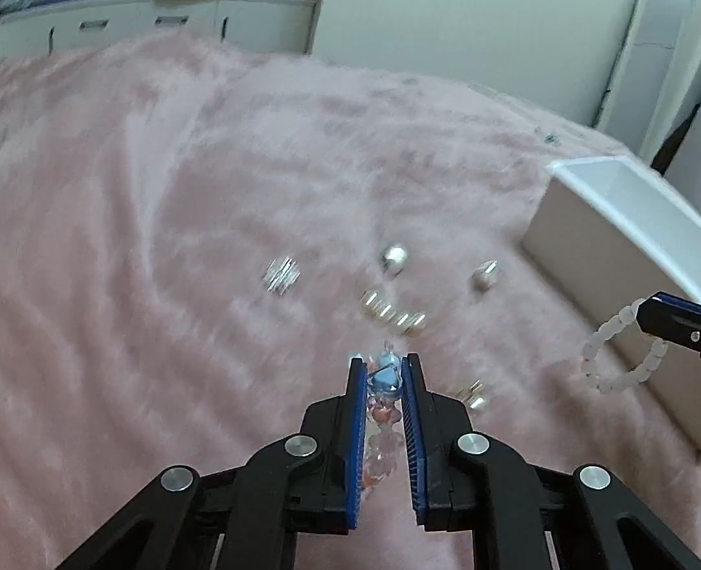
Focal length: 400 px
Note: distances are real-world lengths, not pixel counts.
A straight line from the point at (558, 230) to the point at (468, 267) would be 9.6 centimetres long.
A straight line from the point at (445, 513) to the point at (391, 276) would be 22.9 centimetres long.
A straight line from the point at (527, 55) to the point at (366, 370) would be 150.3 centimetres long.
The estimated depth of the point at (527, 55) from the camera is 117.1 centimetres.
